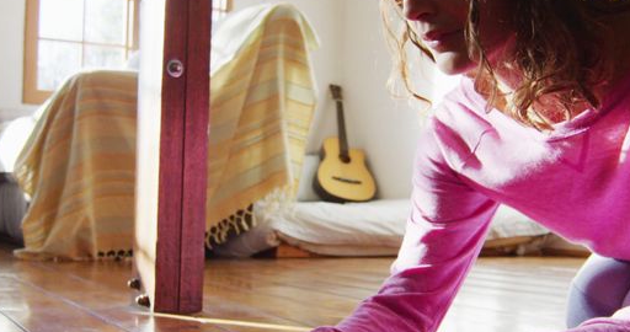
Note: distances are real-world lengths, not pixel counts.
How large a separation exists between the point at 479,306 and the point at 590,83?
3.48ft

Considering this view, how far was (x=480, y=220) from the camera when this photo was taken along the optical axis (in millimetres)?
1087

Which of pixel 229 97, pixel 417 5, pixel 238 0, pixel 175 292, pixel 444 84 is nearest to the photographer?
pixel 417 5

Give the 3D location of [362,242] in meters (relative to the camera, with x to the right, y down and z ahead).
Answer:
(0.18, 0.28, 3.42)

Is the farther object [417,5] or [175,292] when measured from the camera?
[175,292]

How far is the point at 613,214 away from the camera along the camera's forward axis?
1048 millimetres

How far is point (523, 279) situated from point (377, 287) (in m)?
0.57

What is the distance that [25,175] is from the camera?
2.89 metres

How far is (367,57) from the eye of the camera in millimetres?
5455

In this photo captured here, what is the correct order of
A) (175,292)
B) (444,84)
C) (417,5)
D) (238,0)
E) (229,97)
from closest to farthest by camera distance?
(417,5) < (175,292) < (229,97) < (444,84) < (238,0)

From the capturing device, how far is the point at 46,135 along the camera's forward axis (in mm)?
2881

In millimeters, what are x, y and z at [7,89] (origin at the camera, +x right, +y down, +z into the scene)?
(-1539, -386, 4739)

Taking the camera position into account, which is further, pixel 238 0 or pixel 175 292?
pixel 238 0

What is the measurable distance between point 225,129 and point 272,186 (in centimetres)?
21

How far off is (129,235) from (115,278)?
552 millimetres

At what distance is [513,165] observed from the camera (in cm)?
101

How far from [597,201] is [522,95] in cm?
19

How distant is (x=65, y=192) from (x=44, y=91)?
2199mm

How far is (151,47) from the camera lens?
186 cm

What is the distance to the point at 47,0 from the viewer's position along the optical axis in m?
4.90

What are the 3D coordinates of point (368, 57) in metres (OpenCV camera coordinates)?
(0.31, -0.64, 5.44)

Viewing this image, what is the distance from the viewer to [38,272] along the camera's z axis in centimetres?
241

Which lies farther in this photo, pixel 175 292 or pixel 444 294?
pixel 175 292
